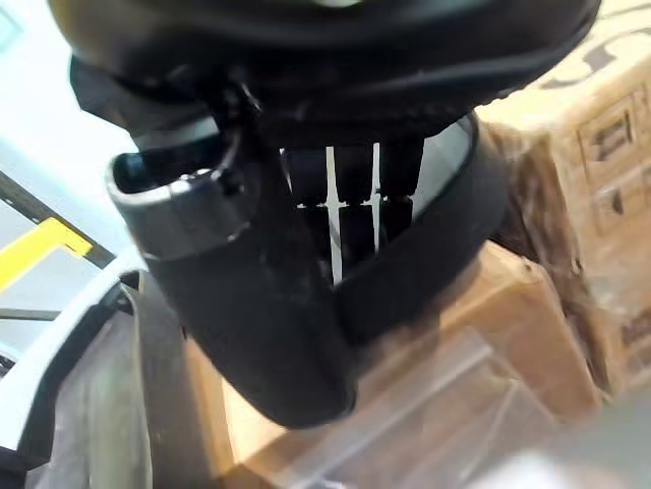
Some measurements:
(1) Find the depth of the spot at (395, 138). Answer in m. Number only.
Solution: 0.077
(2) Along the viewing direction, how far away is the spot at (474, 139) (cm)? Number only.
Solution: 10.0
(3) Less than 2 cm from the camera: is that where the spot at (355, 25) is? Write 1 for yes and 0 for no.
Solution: 0
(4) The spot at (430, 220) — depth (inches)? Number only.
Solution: 3.7
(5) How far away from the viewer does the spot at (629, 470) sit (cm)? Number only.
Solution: 14.6
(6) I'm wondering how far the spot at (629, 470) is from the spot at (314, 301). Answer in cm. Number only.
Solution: 19.8
